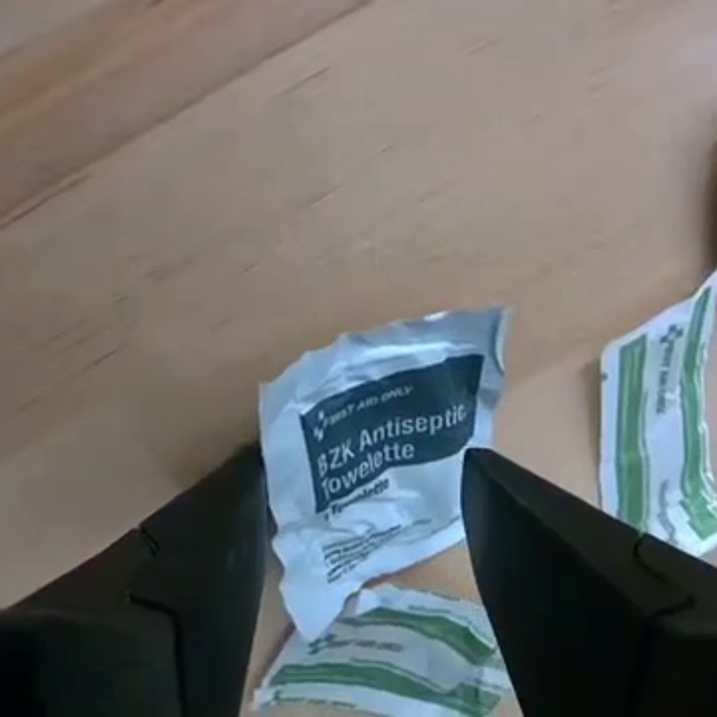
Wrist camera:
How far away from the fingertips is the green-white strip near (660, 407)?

70 mm

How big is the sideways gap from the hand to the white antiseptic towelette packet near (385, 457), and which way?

Right by 2 mm

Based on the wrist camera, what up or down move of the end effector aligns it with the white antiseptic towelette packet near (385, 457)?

Up by 8 mm

